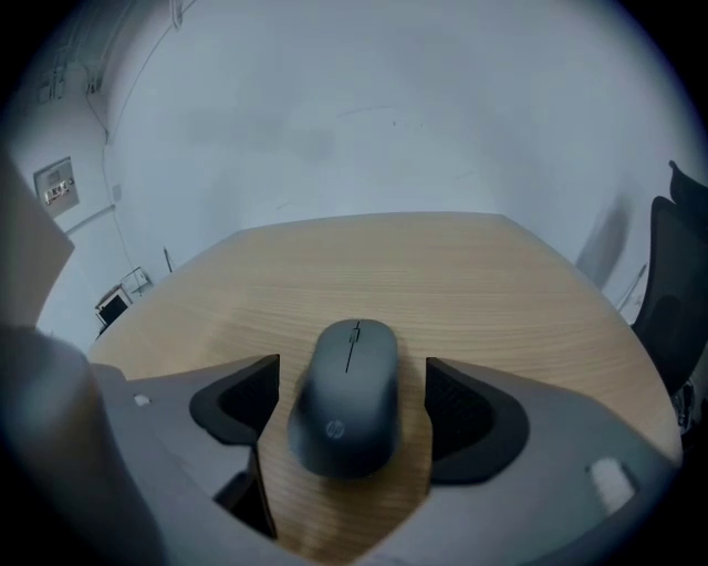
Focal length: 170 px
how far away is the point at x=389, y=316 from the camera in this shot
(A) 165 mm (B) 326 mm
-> (A)
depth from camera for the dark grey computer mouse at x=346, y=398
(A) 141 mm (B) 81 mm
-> (B)
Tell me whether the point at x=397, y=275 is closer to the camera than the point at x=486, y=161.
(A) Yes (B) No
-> (A)
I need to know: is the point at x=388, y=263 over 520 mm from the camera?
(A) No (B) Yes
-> (A)
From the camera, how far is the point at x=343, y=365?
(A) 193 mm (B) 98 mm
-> (B)
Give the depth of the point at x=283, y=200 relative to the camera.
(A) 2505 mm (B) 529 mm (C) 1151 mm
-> (B)
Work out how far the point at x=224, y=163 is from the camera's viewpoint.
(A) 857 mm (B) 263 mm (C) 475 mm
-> (C)
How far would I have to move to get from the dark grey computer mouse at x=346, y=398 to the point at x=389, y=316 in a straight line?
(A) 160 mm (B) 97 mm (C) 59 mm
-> (B)
